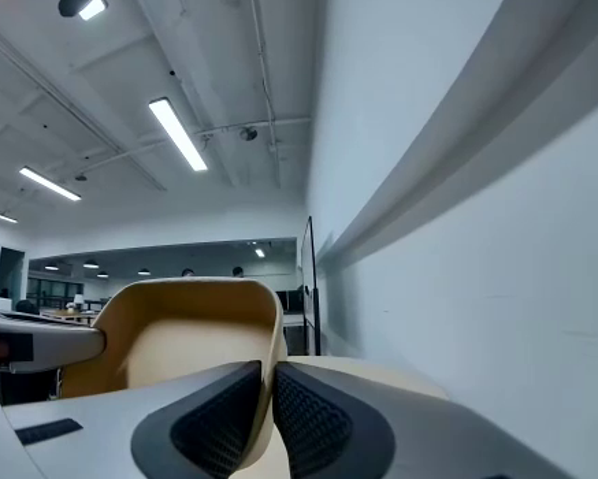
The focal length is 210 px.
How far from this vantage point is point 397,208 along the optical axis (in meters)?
0.955

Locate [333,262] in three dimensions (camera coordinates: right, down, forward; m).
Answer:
(0.405, 0.263, 2.405)

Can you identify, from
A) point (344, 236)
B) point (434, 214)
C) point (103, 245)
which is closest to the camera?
point (434, 214)

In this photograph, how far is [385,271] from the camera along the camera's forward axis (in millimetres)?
1104

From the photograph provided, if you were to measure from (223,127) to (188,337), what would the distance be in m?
2.721

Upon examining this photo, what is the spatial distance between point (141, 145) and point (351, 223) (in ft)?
11.612

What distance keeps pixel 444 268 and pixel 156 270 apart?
6.493 metres

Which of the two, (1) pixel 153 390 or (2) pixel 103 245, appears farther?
(2) pixel 103 245

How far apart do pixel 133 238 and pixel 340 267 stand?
4.203 meters

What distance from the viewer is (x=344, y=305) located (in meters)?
1.947

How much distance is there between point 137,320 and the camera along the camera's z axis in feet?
0.436

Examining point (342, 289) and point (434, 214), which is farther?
point (342, 289)

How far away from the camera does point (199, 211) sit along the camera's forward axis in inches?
150.74

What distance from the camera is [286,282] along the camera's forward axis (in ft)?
19.761

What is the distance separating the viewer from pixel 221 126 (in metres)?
2.423

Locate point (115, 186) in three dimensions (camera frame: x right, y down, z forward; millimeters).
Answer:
(-4099, -1312, 3554)

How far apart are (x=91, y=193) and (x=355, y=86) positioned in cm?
613.2

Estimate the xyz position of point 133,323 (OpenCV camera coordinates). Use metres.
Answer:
(-0.138, 0.069, 0.130)

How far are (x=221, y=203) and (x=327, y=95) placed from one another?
3047 millimetres

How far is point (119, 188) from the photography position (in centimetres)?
364.2

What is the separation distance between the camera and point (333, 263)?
2.405 m

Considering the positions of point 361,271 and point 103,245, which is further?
point 103,245

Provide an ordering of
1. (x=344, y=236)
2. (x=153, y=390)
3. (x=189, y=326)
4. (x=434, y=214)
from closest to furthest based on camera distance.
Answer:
(x=153, y=390), (x=189, y=326), (x=434, y=214), (x=344, y=236)
